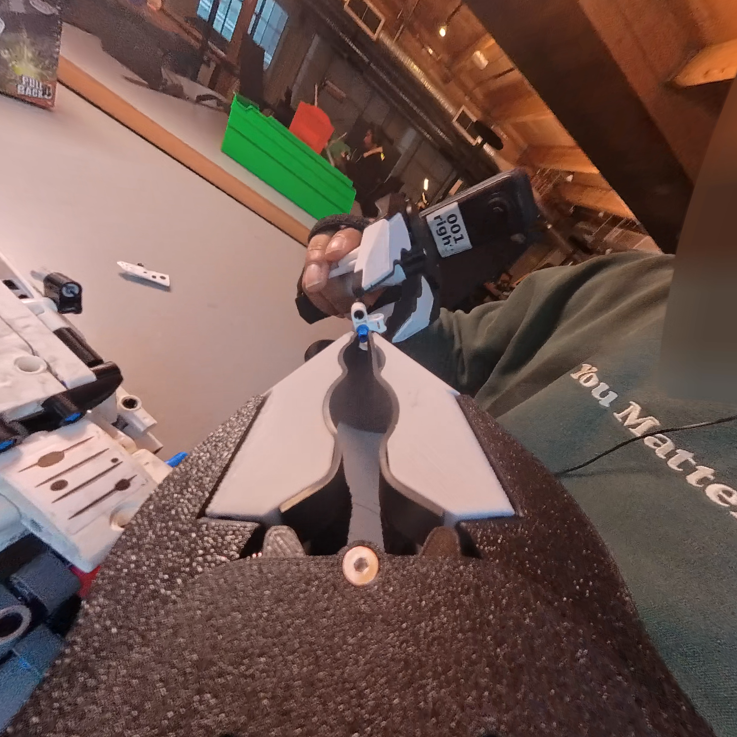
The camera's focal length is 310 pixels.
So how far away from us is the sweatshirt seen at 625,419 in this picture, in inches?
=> 8.4 inches
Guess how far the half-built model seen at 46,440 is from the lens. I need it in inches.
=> 3.6 inches
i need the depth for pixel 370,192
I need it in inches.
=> 146.8 inches
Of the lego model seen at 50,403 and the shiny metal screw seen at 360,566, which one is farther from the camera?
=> The lego model
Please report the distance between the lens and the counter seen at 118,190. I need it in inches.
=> 14.3 inches
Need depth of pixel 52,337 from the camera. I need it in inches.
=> 4.2 inches
